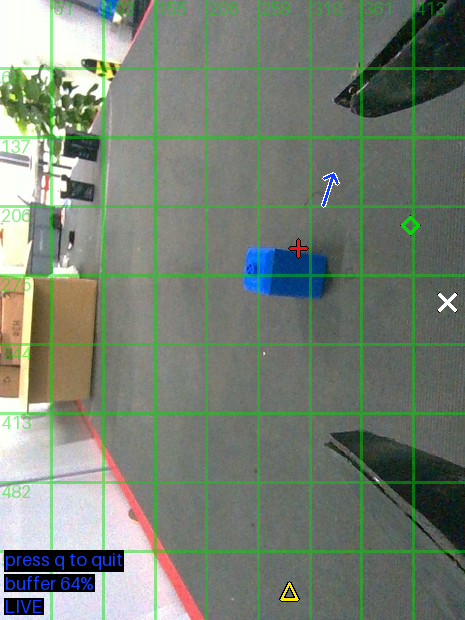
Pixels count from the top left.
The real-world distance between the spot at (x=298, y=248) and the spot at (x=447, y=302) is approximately 18 cm.
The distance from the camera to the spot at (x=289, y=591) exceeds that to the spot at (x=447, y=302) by 14 cm.
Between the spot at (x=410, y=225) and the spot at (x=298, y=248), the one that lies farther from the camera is the spot at (x=298, y=248).
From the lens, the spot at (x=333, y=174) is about 39 cm away.
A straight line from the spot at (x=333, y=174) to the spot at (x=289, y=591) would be 45 cm long.
